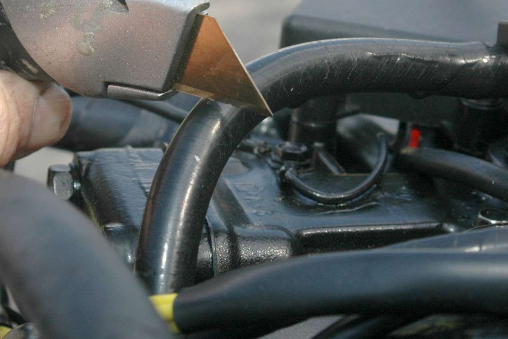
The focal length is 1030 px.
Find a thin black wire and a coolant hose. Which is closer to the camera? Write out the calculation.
Thin black wire: pixel (348, 193), depth ≈ 31.4 cm
Coolant hose: pixel (293, 90), depth ≈ 27.4 cm
Depths: 27.4 < 31.4
Closer to the camera: coolant hose
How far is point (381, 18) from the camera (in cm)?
38.5
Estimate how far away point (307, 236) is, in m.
0.30
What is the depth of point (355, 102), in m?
0.38
